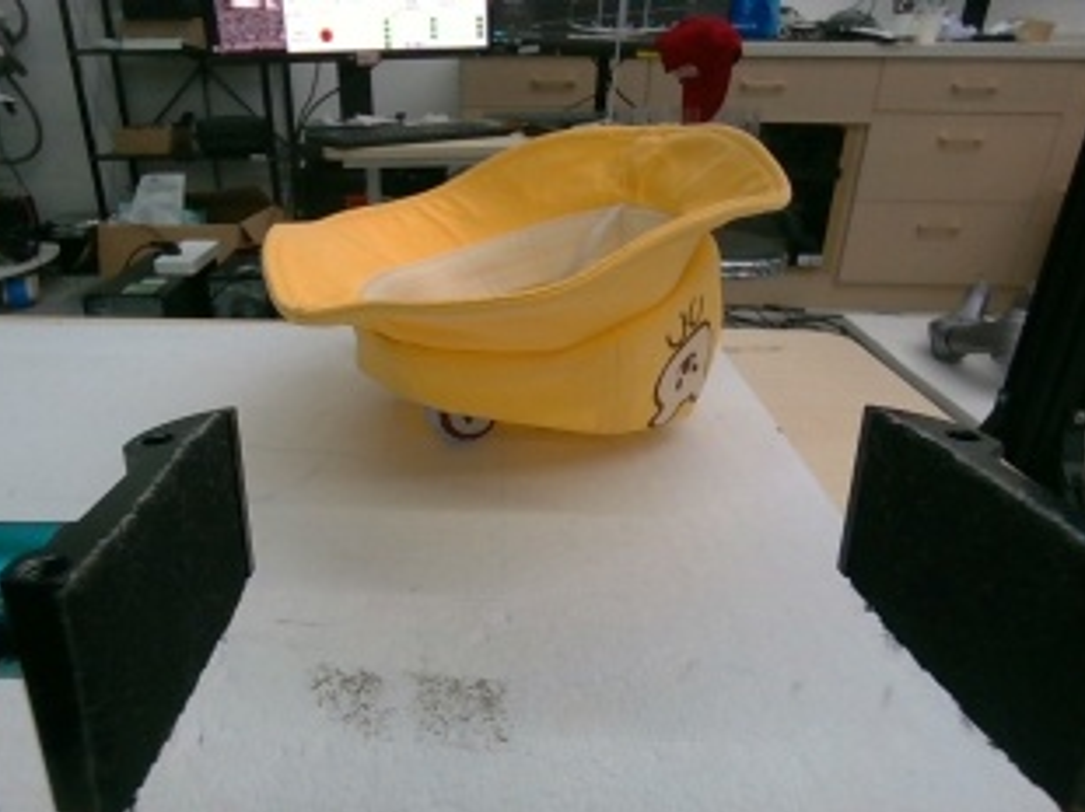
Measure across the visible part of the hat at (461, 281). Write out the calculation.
Physical size ≈ 16.7 cm
Opposite edges: (268, 286), (719, 276)
Size in the image = √((719 - 268)² + (286 - 276)²) = 451 px
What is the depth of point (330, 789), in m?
0.17
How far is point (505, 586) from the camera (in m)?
0.24
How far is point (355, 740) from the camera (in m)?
0.19
